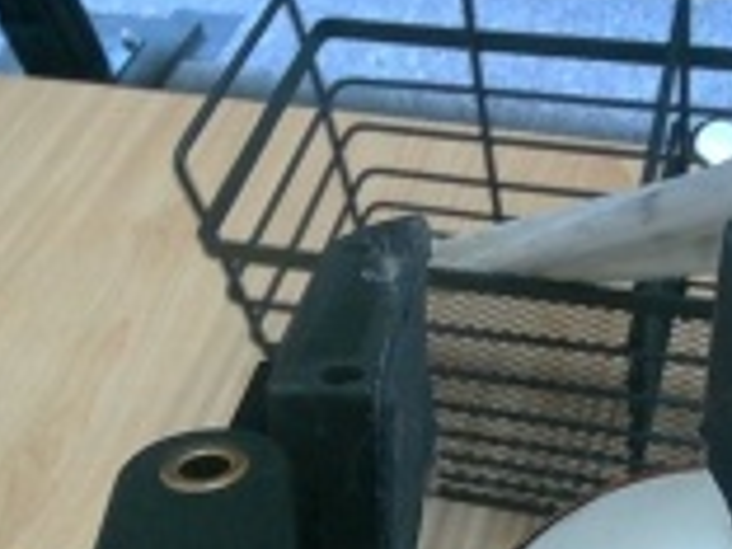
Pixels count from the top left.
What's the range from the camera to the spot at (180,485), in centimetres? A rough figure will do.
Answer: It's 7 centimetres away.
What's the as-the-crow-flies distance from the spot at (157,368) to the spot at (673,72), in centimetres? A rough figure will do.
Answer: 22 centimetres or so.
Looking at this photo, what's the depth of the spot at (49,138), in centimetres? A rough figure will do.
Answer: About 48 centimetres from the camera.
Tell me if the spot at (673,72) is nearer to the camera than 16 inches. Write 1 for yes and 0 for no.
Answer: 1
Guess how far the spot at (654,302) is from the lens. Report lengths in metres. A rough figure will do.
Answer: About 0.20 metres.
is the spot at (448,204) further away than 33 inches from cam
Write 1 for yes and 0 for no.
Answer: 0
